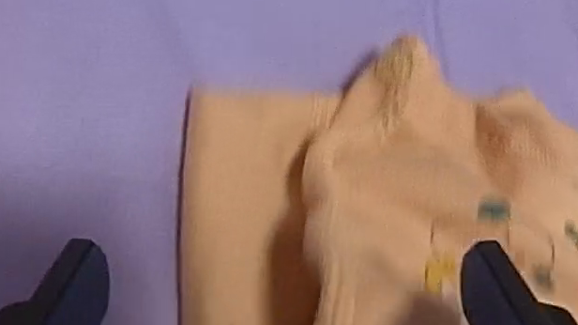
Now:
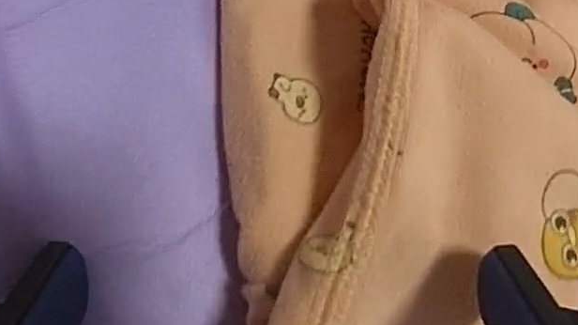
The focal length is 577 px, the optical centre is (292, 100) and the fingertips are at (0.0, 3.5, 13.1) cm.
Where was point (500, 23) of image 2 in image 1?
[471, 228]
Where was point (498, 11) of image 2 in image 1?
[471, 213]
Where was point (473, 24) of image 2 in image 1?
[441, 235]
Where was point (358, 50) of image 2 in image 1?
[308, 308]
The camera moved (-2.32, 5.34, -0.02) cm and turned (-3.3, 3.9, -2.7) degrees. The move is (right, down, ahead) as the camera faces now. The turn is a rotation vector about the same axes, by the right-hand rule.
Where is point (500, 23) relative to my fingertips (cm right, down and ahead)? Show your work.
In image 1: (471, 228)
Lens distortion: noticeable, but triangulation still works here
Without the rotation = (471, 228) rotated by (3.3, -3.9, 2.7) degrees = (422, 199)
Parallax in y = 199 - 23 = 176 px
Pixels from centre = 199 - 100 = 99 px
Depth = (focal length * move down - pixels from centre * move ahead) / parallax = (577 * 5.34 - 99 * (-0.02)) / 176 = (3081.18 - (-1.98)) / 176 = 3083.16 / 176 = 17.5 cm
Right of the camera ≈ 6.7 cm
Down from the camera ≈ -2.5 cm
Offset = (right, down, depth) - fingertips = (6.7, -2.5, 17.5) - (0.0, 3.5, 13.1) = (6.7, -6.0, 4.4) cm
Would closing now pinch that exact spot? no
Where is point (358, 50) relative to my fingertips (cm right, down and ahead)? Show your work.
In image 1: (308, 308)
Lens distortion: small
Without the rotation = (308, 308) rotated by (3.3, -3.9, 2.7) degrees = (260, 271)
Parallax in y = 271 - 50 = 221 px
Pixels from centre = 271 - 100 = 171 px
Depth = (focal length * move down - pixels from centre * move ahead) / parallax = (577 * 5.34 - 171 * (-0.02)) / 221 = (3081.18 - (-3.42)) / 221 = 3084.6 / 221 = 14.0 cm
Right of the camera = (x - centre x) * depth / focal length = (358 - 292) * 14.0 / 577 = 1.6 cm
Down from the camera = (y - centre y) * depth / focal length = (50 - 100) * 14.0 / 577 = -1.2 cm
Offset = (right, down, depth) - fingertips = (1.6, -1.2, 14.0) - (0.0, 3.5, 13.1) = (1.6, -4.7, 0.9) cm
Would closing now pinch that exact spot? no
